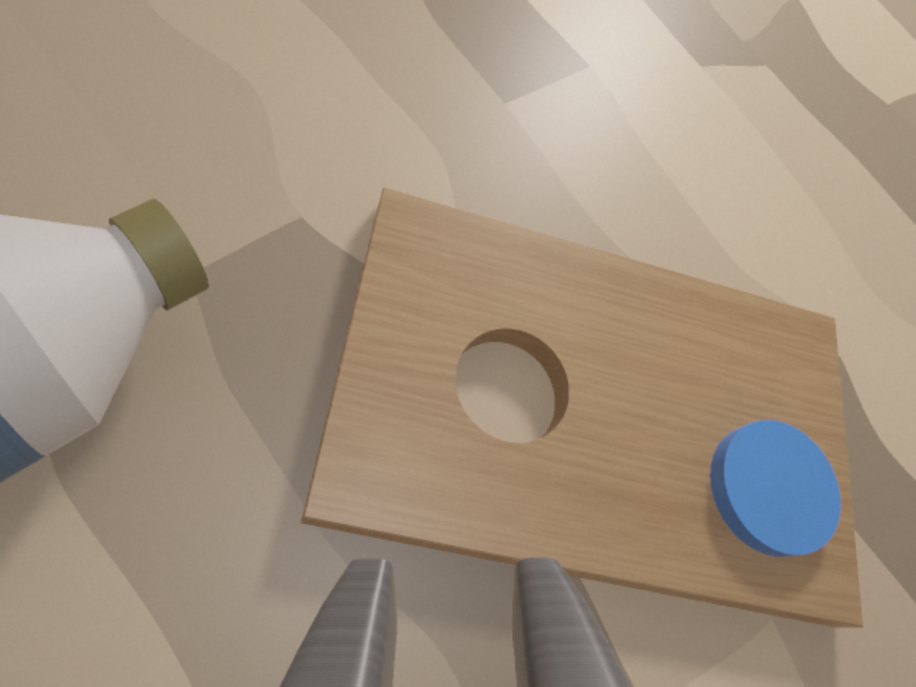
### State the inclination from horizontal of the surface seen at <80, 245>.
about 36 degrees

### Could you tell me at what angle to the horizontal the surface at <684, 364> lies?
about 0 degrees

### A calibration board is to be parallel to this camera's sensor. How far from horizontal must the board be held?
about 27 degrees

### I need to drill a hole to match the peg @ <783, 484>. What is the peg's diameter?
about 0.048 meters

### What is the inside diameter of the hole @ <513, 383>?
about 0.042 meters

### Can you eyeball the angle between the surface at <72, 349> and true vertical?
about 32 degrees

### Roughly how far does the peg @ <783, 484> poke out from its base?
about 0.008 meters

